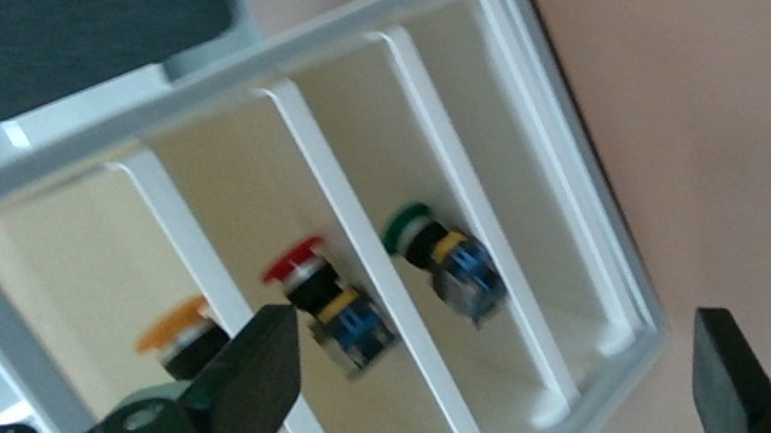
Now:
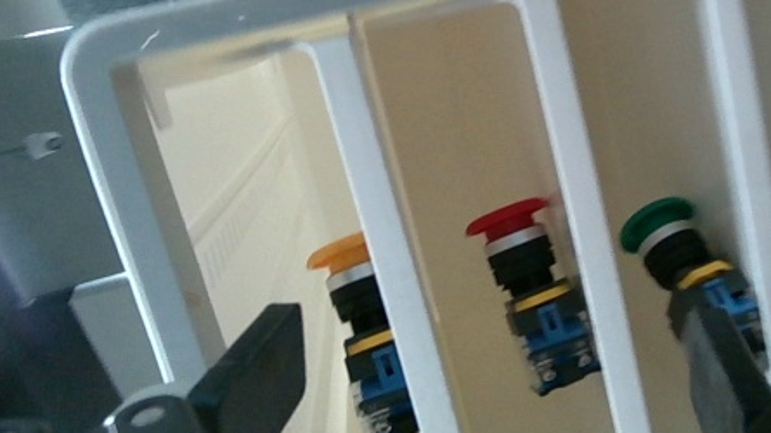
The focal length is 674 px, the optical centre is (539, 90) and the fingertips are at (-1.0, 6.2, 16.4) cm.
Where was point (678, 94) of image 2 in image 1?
[394, 129]
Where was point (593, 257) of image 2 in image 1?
[374, 261]
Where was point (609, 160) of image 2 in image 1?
[358, 191]
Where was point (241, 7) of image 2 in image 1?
[58, 150]
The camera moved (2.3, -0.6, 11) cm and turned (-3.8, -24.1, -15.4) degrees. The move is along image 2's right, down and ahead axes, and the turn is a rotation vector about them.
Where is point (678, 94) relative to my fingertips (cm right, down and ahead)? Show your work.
Same point in image 1: (394, 129)
Lens distortion: small
Without the rotation = (394, 129) rotated by (3.8, 24.1, 15.4) degrees = (679, 83)
Parallax in y = 83 − 94 = -11 px
Pixels from centre = 83 − 90 = -7 px
Depth = (focal length × move down − pixels from centre × move ahead) / parallax = (674 × (-0.6) − (-7) × 11) / (-11) = (-404.4 − (-77)) / (-11) = -327.4 / (-11) = 29.8 cm
Right of the camera = (x − centre x) × depth / focal length = (678 − 539) × 29.8 / 674 = 6.1 cm
Down from the camera = (y − centre y) × depth / focal length = (94 − 90) × 29.8 / 674 = 0.2 cm
Offset = (right, down, depth) − fingertips = (6.1, 0.2, 29.8) − (-1.0, 6.2, 16.4) = (7.1, -6.0, 13.4) cm
Between the fingers? no
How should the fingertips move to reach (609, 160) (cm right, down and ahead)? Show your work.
Same point in image 1: (358, 191)
Lens distortion: small
Without the rotation = (358, 191) rotated by (3.8, 24.1, 15.4) degrees = (630, 131)
Parallax in y = 131 − 160 = -29 px
Pixels from centre = 131 − 90 = 41 px
Depth = (focal length × move down − pixels from centre × move ahead) / parallax = (674 × (-0.6) − 41 × 11) / (-29) = (-404.4 − 451) / (-29) = -855.4 / (-29) = 29.5 cm
Right of the camera = (x − centre x) × depth / focal length = (609 − 539) × 29.5 / 674 = 3.1 cm
Down from the camera = (y − centre y) × depth / focal length = (160 − 90) × 29.5 / 674 = 3.1 cm
Offset = (right, down, depth) − fingertips = (3.1, 3.1, 29.5) − (-1.0, 6.2, 16.4) = (4.1, -3.1, 13.1) cm
Between the fingers? no
